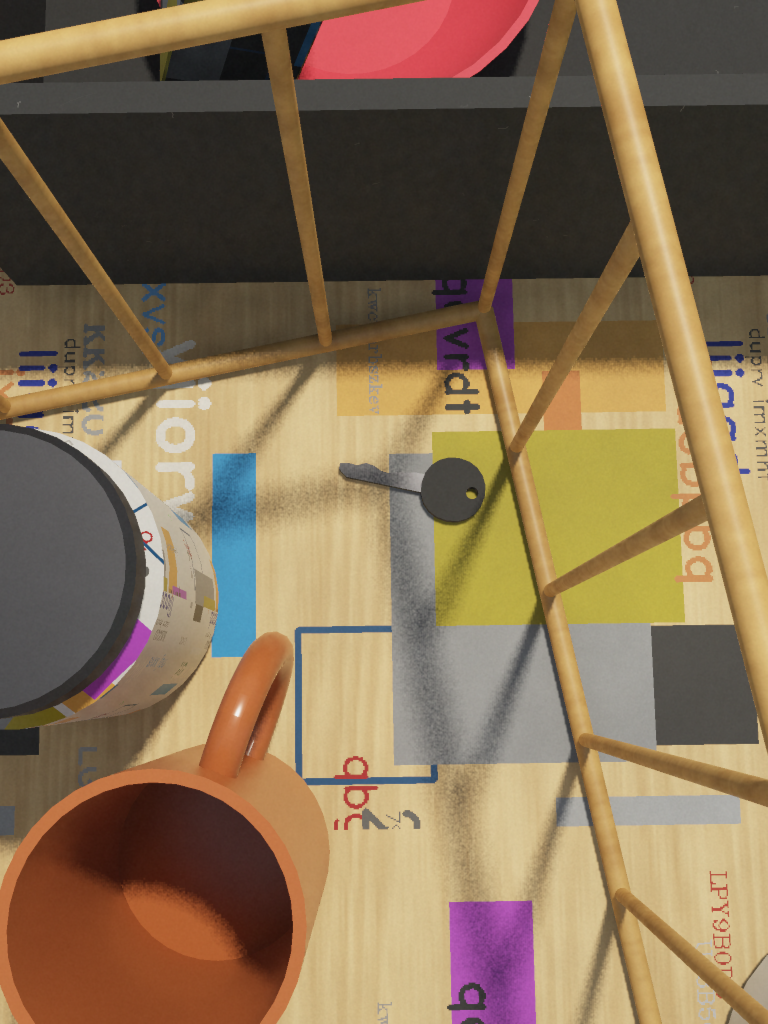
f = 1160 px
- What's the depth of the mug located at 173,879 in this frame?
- Around 365 millimeters
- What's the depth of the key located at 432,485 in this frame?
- Around 383 millimeters
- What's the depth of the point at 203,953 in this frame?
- Around 361 millimeters
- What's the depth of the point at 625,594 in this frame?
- Around 382 millimeters
